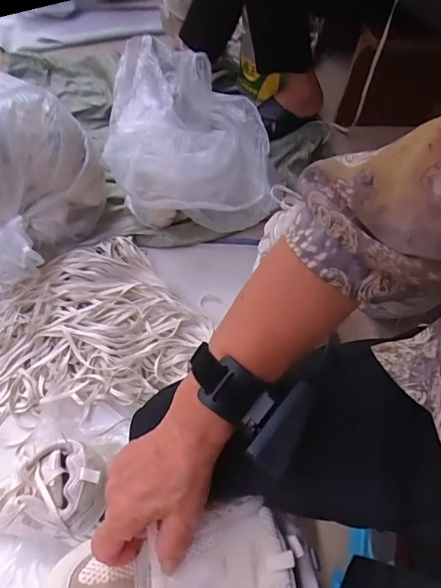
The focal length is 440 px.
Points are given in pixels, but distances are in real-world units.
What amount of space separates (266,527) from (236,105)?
955mm

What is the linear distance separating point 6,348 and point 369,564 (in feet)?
2.381

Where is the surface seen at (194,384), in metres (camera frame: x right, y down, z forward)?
(-0.018, 0.063, 0.305)

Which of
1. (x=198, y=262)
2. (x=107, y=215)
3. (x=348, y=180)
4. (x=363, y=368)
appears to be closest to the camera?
(x=348, y=180)

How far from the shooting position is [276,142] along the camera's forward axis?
1242mm

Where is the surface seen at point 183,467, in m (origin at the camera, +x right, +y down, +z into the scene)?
(-0.025, 0.119, 0.304)

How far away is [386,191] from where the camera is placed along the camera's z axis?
0.258 meters

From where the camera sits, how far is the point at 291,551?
0.346m

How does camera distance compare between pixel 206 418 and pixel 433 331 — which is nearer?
pixel 206 418

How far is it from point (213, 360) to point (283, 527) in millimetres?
182

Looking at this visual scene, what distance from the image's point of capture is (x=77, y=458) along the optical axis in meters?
0.628

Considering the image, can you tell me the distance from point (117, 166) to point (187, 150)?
0.147 meters

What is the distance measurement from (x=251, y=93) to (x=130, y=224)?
23.38 inches

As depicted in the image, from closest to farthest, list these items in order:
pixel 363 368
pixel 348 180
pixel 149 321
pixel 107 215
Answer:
pixel 348 180 → pixel 363 368 → pixel 149 321 → pixel 107 215

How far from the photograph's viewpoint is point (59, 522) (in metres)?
0.600

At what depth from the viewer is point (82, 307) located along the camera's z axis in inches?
34.02

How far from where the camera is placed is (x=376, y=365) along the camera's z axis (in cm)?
38.8

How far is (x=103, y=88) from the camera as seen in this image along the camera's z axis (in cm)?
131.4

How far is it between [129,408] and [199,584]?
1.552 feet

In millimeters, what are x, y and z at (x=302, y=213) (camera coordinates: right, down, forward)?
(55, -54, 296)

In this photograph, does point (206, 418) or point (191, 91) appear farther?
point (191, 91)

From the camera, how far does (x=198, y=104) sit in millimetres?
1057

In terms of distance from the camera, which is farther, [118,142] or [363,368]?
[118,142]
